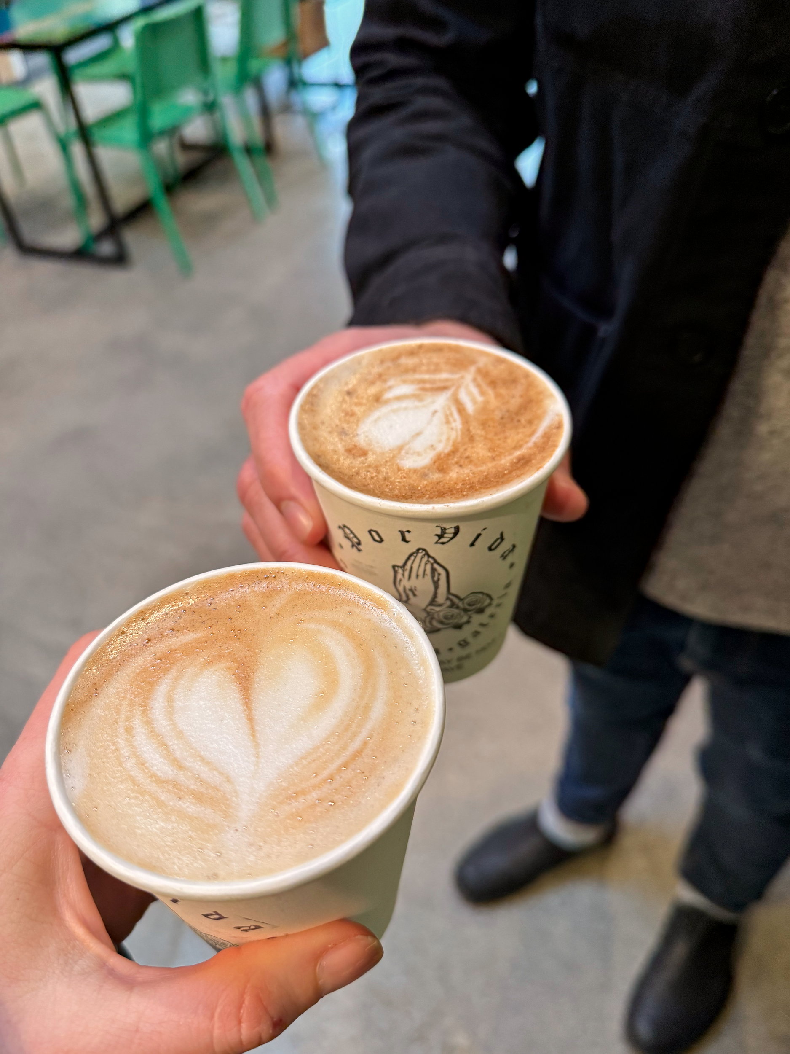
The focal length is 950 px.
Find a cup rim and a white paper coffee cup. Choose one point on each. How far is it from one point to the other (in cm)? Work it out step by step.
Cup rim: at (266, 880), depth ≈ 19.5 cm
White paper coffee cup: at (292, 888), depth ≈ 19.9 cm
Difference across the image ≈ 0.6 cm
Depth difference = 19.9 − 19.5 = 0.4 cm
Total distance = √(difference across the image² + depth difference²) = √(0.6² + 0.4²) = 0.7 cm
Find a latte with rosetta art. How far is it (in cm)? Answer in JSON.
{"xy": [247, 723], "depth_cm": 22.3}
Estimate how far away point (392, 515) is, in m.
0.252
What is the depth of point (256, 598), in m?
0.248
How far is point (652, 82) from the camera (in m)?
0.280
